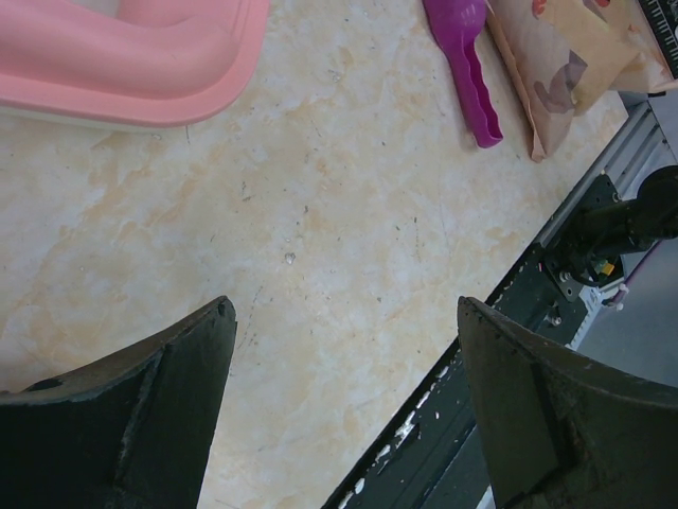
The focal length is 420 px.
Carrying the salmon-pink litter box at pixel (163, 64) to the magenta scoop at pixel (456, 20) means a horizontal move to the right in the frame.
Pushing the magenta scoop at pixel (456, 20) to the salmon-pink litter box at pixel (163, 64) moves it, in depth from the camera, closer
